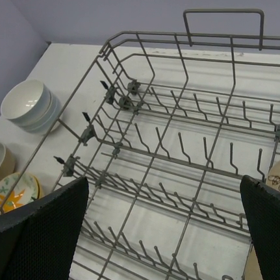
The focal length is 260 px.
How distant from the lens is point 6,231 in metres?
0.08

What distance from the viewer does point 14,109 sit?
2.094 ft

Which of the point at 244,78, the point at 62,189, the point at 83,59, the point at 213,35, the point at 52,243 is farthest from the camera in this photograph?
the point at 83,59

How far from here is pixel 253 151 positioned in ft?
1.51

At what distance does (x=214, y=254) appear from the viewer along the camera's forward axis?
0.40 meters

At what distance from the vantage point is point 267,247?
0.10 metres

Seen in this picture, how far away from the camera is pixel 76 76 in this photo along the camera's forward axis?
2.543ft

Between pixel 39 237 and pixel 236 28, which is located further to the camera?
pixel 236 28

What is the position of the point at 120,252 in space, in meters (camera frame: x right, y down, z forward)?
(-0.036, 0.201, 0.457)

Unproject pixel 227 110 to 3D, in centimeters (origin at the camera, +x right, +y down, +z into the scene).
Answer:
(18.1, -6.1, 51.8)

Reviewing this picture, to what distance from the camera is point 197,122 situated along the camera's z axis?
538 mm

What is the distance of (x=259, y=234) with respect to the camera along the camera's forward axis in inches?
4.46

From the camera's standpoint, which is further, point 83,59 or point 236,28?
point 83,59

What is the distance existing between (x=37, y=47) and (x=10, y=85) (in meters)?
0.17

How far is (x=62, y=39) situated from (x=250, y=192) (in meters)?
0.92

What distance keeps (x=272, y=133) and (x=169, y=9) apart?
384mm
